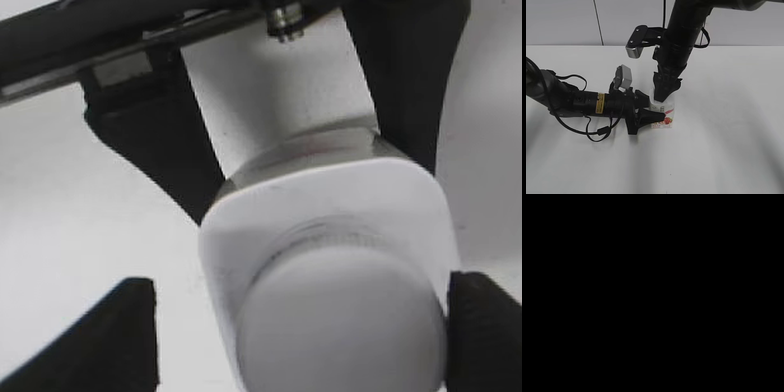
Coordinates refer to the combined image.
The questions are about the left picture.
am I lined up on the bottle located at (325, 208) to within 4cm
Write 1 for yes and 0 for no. 1
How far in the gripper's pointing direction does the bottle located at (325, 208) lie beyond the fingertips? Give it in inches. 0.8in forward.
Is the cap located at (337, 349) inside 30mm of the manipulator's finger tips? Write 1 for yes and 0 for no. 1
